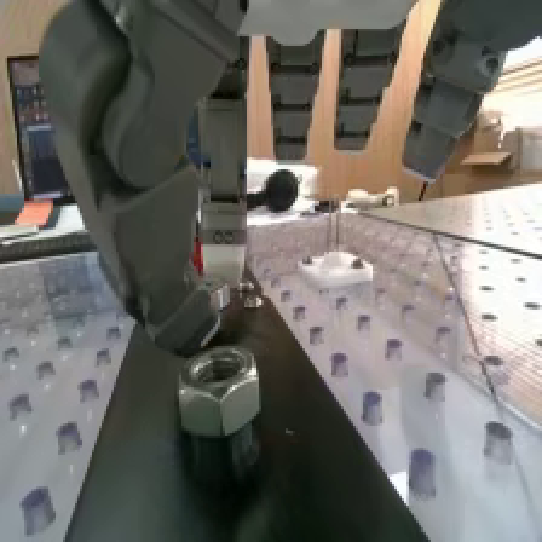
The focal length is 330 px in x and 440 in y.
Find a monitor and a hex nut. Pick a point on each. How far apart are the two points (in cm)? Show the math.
Monitor: pixel (42, 175), depth ≈ 94.4 cm
Hex nut: pixel (218, 388), depth ≈ 7.4 cm
Gap in the image plane ≈ 69.2 cm
Depth gap = 94.4 − 7.4 = 87.0 cm
Straight-line distance = √(gap in the image plane² + depth gap²) = √(69.2² + 87.0²) = 111.2 cm
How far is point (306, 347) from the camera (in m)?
0.143
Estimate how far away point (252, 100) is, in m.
2.501
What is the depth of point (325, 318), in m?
0.167
